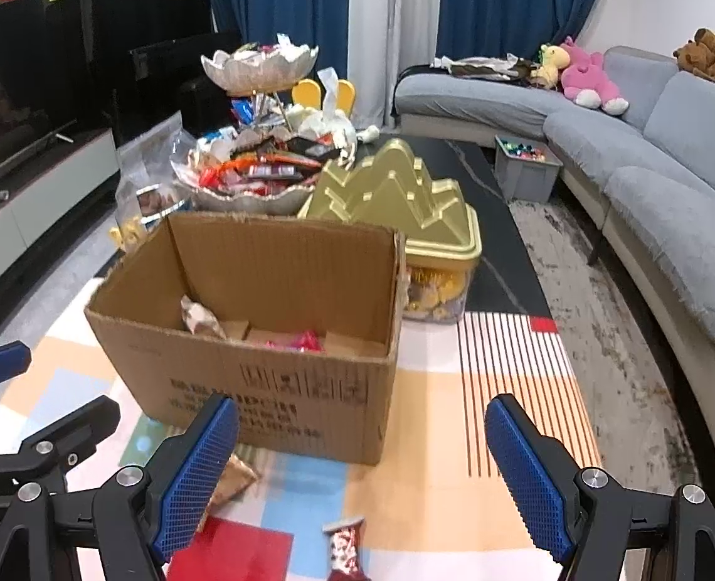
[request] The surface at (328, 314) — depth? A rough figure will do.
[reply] approximately 16 in
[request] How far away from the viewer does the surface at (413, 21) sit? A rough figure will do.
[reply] approximately 82 in
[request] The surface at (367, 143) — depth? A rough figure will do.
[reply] approximately 37 in
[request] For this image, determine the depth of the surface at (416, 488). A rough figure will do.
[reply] approximately 12 in
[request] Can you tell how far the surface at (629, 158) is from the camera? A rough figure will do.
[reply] approximately 41 in
